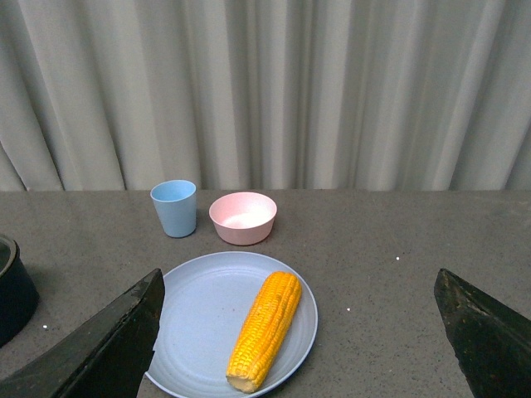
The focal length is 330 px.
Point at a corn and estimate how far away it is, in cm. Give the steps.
Pixel: (265, 328)
Edges: (244, 322), (284, 340)
Size in the image = √((284 − 244)² + (340 − 322)²) = 44 px
Real size ≈ 4.9 cm
Depth = focal length × real size ÷ size in the image = 330 × 4.9 ÷ 44 = 36.8 cm
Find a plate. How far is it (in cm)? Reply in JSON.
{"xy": [198, 315], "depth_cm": 42.9}
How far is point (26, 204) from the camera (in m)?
0.69
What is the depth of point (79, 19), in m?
0.57
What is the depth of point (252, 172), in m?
0.76
